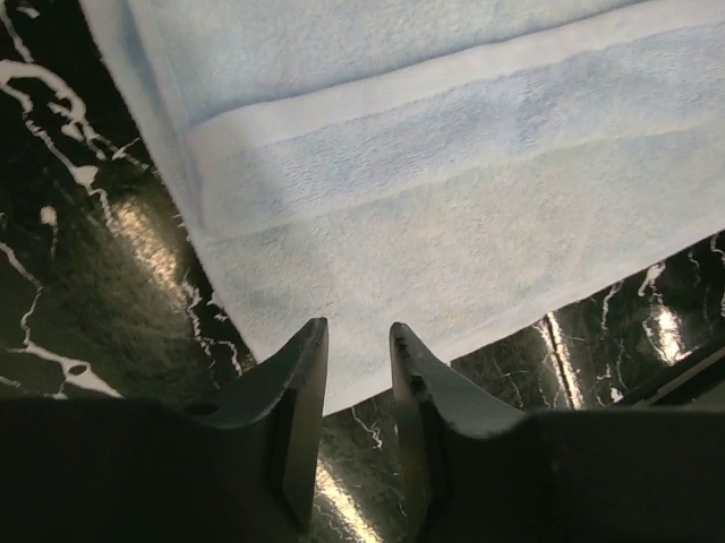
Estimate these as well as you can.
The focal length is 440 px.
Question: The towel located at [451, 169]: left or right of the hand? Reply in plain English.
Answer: With respect to the fingers, the towel located at [451, 169] is located on the right.

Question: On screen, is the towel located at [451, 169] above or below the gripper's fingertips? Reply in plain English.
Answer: The towel located at [451, 169] appears above the gripper's fingertips in the picture.

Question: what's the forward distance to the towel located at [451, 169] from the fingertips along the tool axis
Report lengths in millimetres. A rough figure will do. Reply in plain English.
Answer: Along the gripper's pointing direction, the towel located at [451, 169] lies ahead of the fingertips by 88 millimeters.

